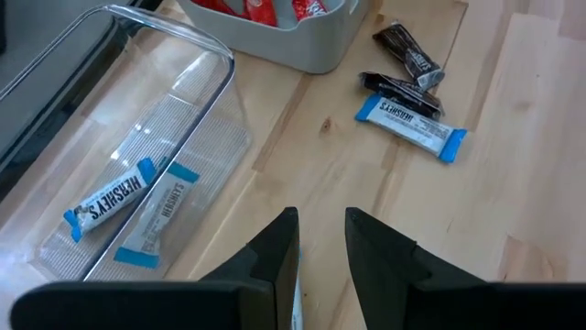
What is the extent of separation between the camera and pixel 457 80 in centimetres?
28.8

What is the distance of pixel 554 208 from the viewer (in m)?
0.234

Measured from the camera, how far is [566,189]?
0.781ft

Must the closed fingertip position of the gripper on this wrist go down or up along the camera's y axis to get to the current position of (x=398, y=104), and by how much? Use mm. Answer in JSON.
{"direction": "up", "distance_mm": 77}

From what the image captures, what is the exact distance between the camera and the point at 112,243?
22.9 cm

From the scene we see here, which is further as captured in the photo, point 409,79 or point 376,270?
point 409,79

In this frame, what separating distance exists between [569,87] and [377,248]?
31.7cm

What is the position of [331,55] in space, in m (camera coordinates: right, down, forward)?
(0.035, -0.110, 0.290)

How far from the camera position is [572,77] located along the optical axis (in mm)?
273

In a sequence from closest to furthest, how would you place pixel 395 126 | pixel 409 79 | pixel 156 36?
pixel 395 126 → pixel 409 79 → pixel 156 36

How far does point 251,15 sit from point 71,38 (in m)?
0.222

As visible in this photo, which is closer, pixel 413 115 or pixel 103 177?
pixel 413 115

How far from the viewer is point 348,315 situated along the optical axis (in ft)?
0.739

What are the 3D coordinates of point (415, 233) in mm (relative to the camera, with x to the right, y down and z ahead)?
(97, 53, 241)

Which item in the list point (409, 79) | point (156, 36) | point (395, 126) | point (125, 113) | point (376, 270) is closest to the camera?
point (376, 270)

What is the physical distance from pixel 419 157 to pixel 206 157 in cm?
19.9

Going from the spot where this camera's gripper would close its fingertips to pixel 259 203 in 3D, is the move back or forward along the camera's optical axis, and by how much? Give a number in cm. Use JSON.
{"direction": "forward", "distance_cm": 15.8}

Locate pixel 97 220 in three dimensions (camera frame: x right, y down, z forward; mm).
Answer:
(-179, 48, 266)

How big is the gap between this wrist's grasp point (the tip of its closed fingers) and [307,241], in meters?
0.147

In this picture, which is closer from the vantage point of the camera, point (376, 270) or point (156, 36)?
point (376, 270)

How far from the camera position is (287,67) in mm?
320

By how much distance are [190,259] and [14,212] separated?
0.202 m

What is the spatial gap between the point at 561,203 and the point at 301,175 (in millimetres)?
212

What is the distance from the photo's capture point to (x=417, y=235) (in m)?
0.240

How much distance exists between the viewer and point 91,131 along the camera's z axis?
12.77 inches

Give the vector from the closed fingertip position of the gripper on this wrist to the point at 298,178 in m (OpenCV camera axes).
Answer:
(-0.008, -0.009, 0.163)

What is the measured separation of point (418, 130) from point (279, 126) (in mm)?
129
